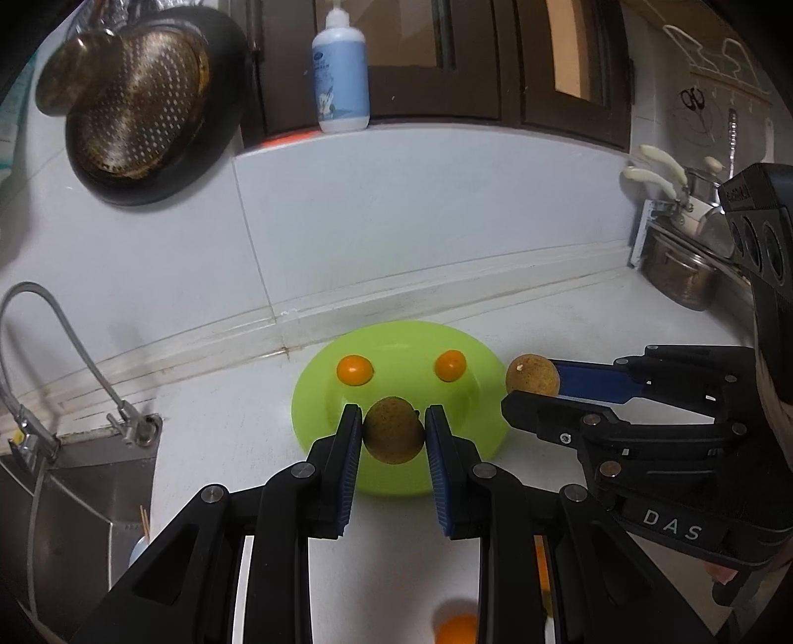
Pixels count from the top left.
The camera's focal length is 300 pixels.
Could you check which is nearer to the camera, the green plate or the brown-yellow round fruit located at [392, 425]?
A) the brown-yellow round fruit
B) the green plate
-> A) the brown-yellow round fruit
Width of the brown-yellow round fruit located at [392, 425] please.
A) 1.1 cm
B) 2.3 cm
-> B) 2.3 cm
